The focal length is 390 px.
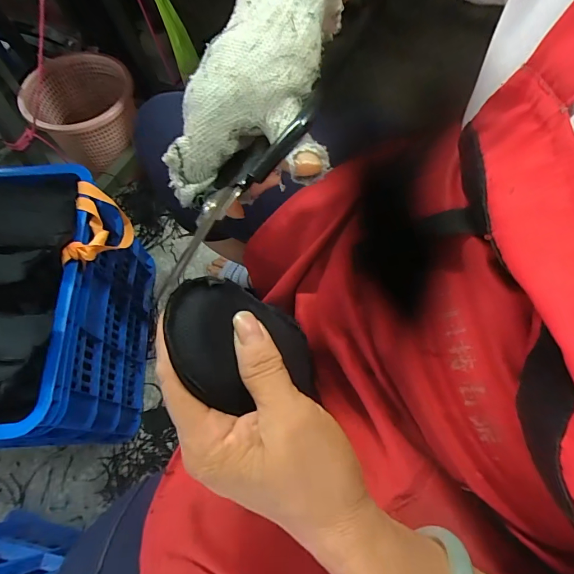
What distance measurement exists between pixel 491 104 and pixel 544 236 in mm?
88

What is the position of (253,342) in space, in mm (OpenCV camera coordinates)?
(-17, 28, 194)

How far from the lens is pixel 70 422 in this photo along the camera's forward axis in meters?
0.581

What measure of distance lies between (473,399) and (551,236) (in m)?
0.115

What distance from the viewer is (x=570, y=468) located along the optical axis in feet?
0.541

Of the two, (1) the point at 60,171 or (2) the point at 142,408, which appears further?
(2) the point at 142,408

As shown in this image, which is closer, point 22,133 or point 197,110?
point 197,110

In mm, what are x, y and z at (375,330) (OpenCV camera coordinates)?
(71, 34, 309)

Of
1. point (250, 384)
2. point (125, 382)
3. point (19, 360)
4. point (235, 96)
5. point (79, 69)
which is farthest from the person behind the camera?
point (79, 69)

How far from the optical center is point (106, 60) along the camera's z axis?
2.695 ft

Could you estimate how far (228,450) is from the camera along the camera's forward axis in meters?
0.171

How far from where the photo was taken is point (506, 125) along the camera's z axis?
20.5cm

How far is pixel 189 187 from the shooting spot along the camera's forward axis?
0.793 ft

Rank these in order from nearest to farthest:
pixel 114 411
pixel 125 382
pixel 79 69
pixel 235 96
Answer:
1. pixel 235 96
2. pixel 114 411
3. pixel 125 382
4. pixel 79 69

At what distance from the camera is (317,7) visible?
0.766ft

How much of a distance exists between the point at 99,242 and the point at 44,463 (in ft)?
1.537

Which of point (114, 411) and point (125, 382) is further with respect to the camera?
point (125, 382)

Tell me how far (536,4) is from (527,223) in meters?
0.114

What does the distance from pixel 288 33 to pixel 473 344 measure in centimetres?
21.5

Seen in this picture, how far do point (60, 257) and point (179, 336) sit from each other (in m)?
0.460

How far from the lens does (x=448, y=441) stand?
26.1 cm

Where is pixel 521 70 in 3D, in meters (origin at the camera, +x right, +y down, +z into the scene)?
(0.116, -0.108, 0.193)

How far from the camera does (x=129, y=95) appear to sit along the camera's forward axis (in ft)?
2.998
